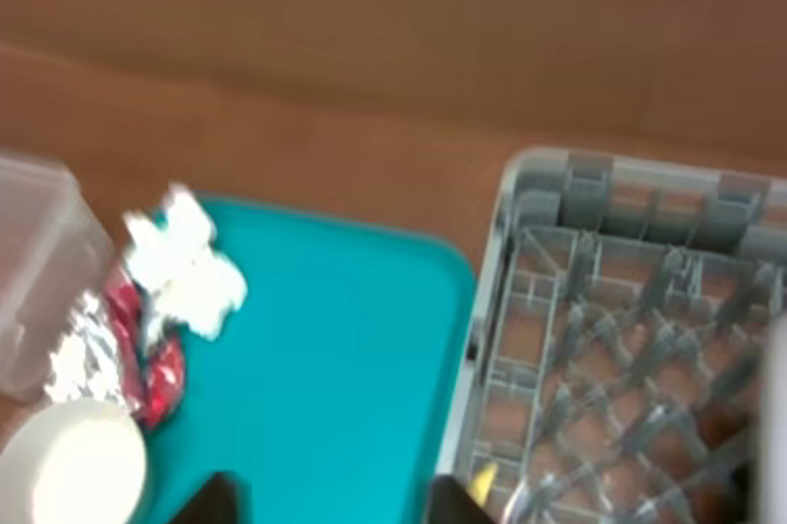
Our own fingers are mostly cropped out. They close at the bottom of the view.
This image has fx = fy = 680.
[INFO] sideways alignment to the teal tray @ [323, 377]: Left 0.3 inches
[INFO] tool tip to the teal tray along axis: 14.6 inches
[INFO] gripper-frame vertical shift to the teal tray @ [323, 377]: Down 9.1 inches
